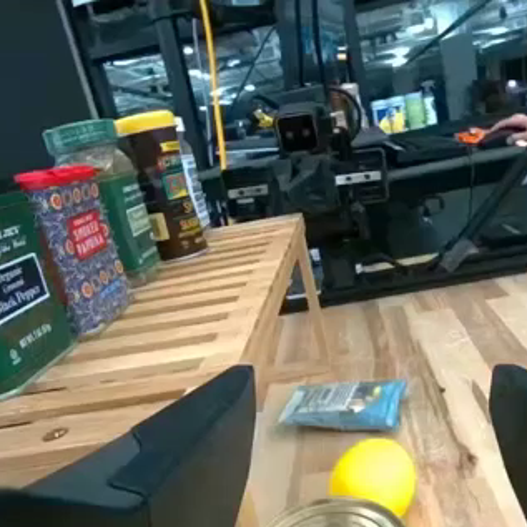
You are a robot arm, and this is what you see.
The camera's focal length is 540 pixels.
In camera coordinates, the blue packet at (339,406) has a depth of 45.9 cm.
